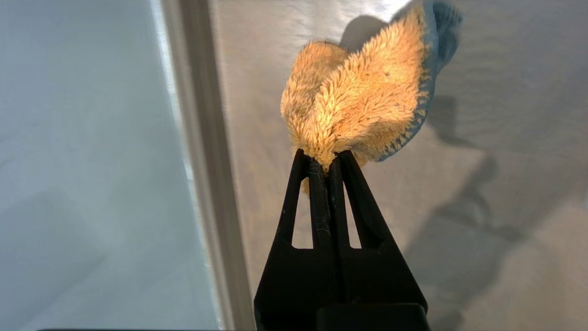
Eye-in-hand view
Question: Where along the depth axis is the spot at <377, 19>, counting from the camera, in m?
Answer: The camera is 0.306 m from the spot at <377, 19>.

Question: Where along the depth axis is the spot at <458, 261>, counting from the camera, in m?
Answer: The camera is 0.397 m from the spot at <458, 261>.

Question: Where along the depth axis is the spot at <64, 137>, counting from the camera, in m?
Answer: The camera is 0.235 m from the spot at <64, 137>.

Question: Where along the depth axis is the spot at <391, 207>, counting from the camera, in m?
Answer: The camera is 0.393 m from the spot at <391, 207>.

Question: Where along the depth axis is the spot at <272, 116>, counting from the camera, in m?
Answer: The camera is 0.388 m from the spot at <272, 116>.

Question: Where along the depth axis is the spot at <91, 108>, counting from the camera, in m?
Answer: The camera is 0.253 m from the spot at <91, 108>.

